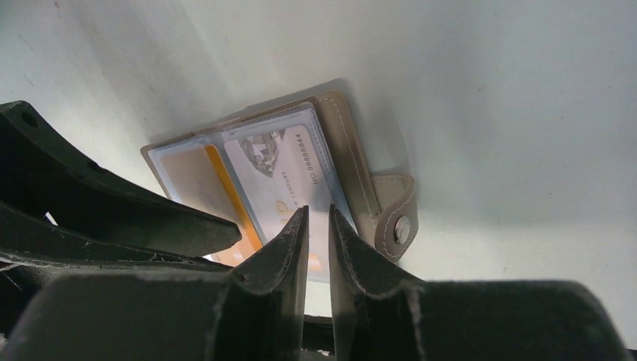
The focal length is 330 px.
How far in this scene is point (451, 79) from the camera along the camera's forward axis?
11.3cm

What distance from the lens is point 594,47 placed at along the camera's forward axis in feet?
0.300

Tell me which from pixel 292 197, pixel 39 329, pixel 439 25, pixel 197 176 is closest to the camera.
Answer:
pixel 39 329

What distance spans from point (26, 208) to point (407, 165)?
0.169 metres

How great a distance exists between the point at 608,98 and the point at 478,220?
0.193ft

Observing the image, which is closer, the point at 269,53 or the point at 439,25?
the point at 439,25

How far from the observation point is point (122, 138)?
0.240m

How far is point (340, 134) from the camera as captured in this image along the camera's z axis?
0.139 metres

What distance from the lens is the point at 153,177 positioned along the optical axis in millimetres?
243

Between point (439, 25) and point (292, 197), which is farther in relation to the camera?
point (292, 197)

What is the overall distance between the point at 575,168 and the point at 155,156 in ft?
0.731

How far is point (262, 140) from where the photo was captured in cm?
15.7

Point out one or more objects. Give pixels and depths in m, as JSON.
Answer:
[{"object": "pale card", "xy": [274, 169], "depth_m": 0.161}]

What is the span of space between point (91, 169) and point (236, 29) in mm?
97

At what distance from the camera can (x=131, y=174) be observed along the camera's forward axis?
0.850 ft

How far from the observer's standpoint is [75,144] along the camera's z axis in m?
0.284

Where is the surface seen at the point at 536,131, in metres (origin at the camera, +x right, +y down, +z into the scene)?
(0.072, -0.017, 0.107)

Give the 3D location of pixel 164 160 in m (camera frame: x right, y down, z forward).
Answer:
(-0.102, -0.013, 0.208)
